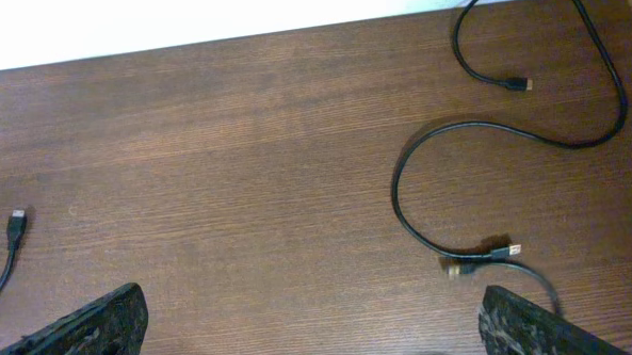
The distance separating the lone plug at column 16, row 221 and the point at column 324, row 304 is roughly 14.5 inches.
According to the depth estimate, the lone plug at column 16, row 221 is 15.6 inches from the camera.
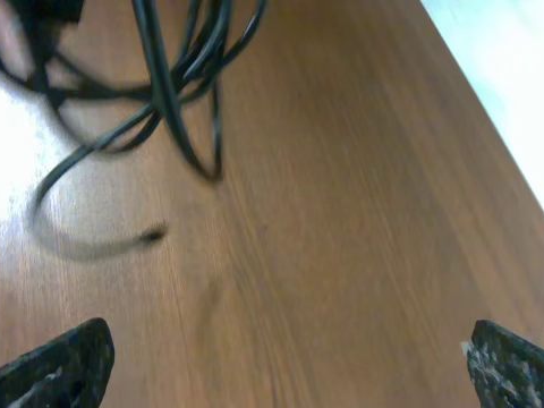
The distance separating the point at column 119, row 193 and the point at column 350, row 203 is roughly 10.6 inches.
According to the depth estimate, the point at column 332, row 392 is 14.0 inches from the camera.
